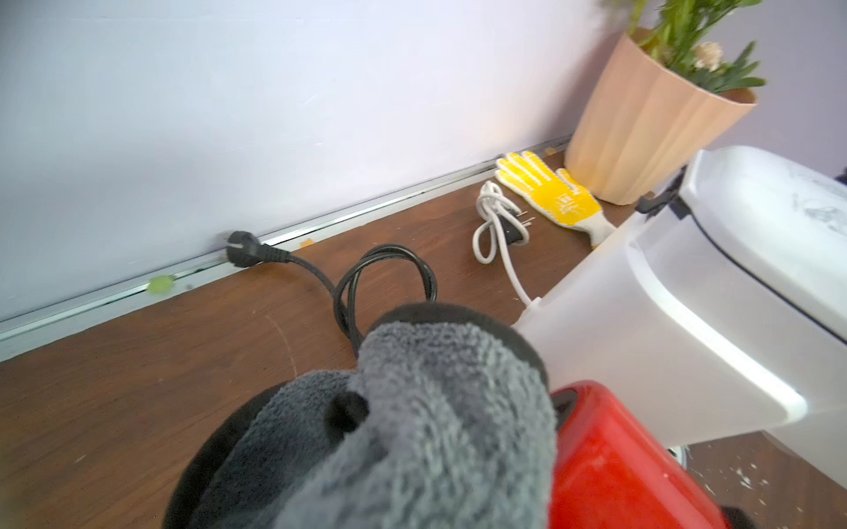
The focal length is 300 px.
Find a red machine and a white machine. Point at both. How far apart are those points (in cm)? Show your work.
Red machine: at (622, 483), depth ~ 9.3 cm
White machine: at (698, 314), depth ~ 13.9 cm
Difference in the image plane ~ 8.0 cm
Depth difference = 13.9 - 9.3 = 4.6 cm
Straight-line distance = sqrt(difference in the image plane**2 + depth difference**2) = sqrt(8.0**2 + 4.6**2) = 9.2 cm
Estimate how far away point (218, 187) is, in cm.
27.2
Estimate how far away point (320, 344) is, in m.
0.291
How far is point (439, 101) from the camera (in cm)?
36.2
